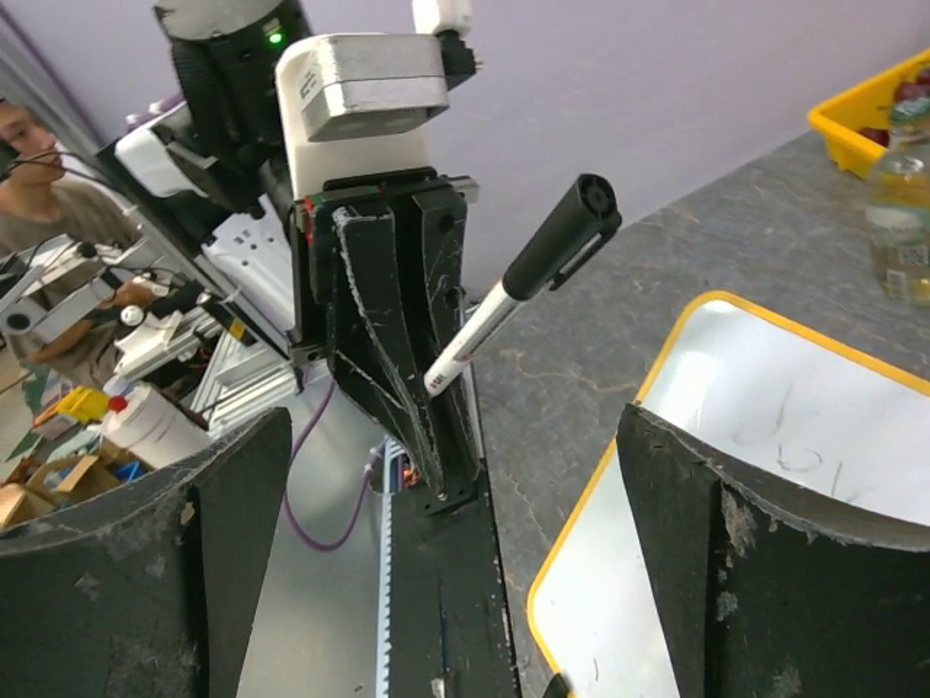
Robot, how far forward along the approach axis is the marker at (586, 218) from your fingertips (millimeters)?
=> Approximately 20 mm.
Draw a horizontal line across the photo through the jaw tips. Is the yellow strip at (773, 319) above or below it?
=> Above.
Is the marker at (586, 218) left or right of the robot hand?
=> Right.
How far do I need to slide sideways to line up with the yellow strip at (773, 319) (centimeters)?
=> Right by 17.6 cm.
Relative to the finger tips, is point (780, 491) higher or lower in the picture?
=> Lower.
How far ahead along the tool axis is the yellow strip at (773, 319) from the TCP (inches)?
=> Approximately 5.1 in.
